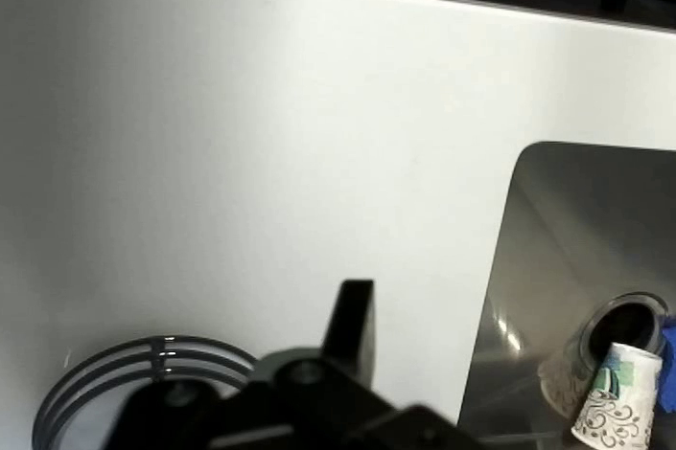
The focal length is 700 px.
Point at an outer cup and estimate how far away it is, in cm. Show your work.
Position in the image: (614, 420)
Opposite edges: (591, 389), (652, 412)
Size in pixels = sqrt((652 - 591)**2 + (412 - 389)**2) = 65 px
Real size ~ 7.6 cm
Distance = focal length * real size / size in pixels = 700 * 7.6 / 65 = 81.8 cm
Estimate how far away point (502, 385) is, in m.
0.802
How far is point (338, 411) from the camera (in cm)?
10.5
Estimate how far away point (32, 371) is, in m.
0.440
